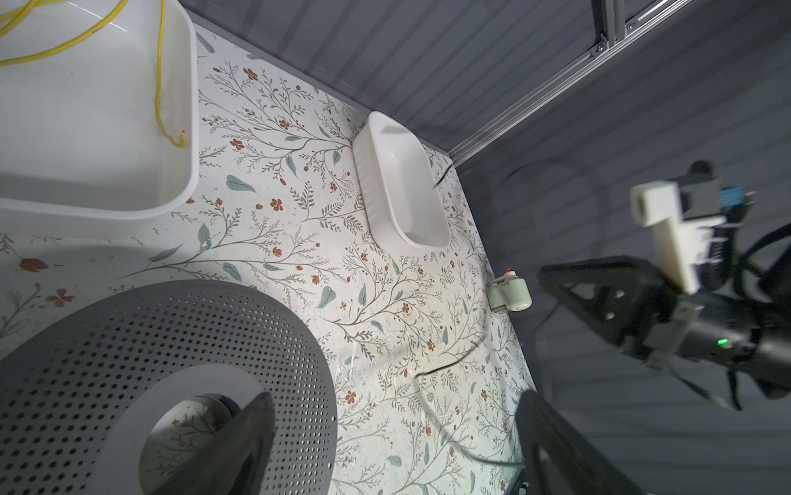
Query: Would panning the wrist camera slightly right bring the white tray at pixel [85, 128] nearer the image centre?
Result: no
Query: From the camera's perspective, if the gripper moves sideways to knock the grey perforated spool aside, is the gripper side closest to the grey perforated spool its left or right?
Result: left
